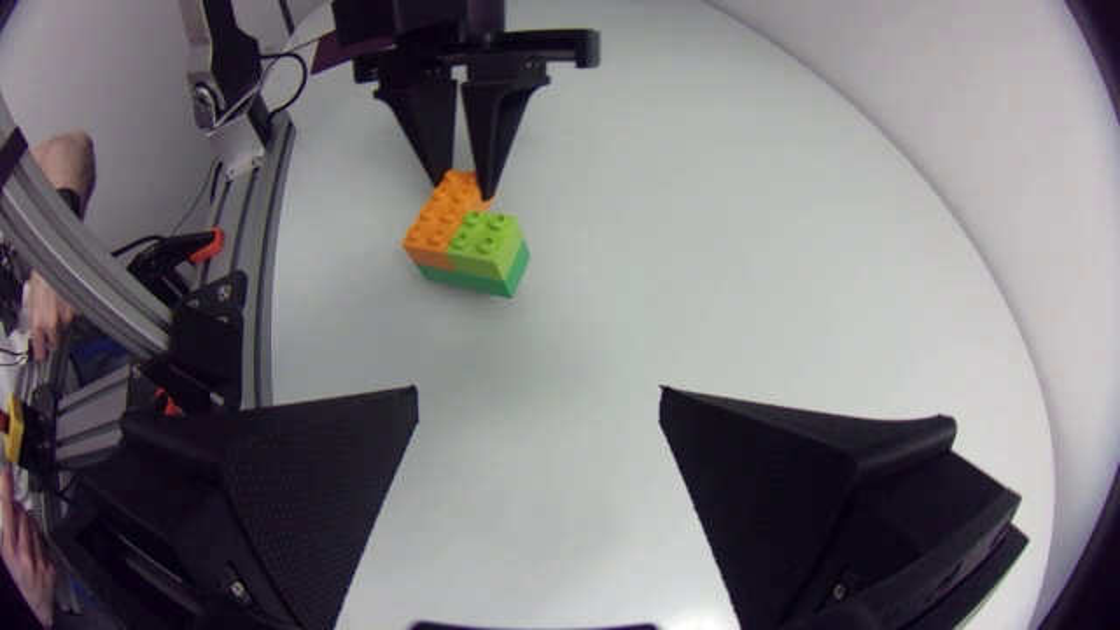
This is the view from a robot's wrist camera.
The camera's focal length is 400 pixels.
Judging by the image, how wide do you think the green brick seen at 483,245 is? 3.8 centimetres
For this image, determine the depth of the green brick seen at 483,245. 20.8 centimetres
